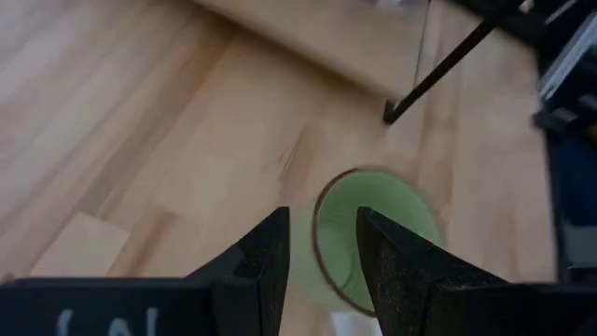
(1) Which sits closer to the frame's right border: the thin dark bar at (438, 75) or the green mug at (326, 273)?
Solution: The thin dark bar.
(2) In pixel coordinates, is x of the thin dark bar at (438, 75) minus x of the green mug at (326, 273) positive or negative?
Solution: Positive.
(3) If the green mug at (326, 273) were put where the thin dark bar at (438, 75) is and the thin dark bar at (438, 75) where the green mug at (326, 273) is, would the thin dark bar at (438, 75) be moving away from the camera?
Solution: No.
